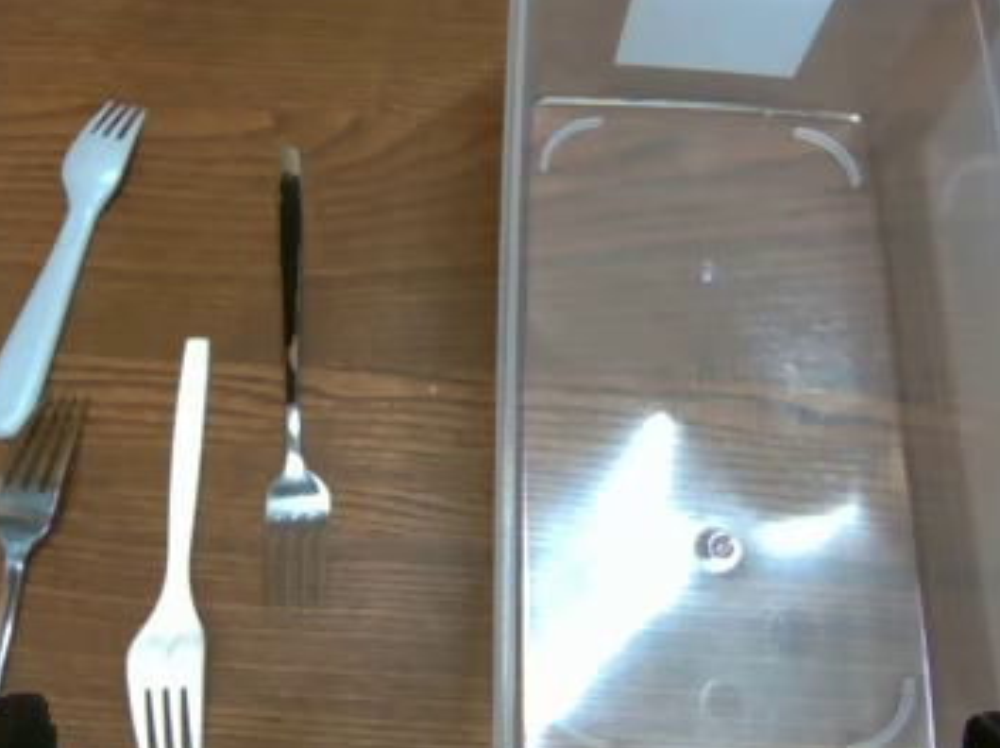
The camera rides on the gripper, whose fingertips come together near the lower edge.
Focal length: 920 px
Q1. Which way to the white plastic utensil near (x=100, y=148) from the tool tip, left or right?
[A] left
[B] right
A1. A

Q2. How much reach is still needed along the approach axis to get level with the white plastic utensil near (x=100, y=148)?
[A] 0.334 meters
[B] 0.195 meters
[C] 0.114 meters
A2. A

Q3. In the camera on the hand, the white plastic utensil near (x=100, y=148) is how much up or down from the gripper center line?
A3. Up 0.002 meters.

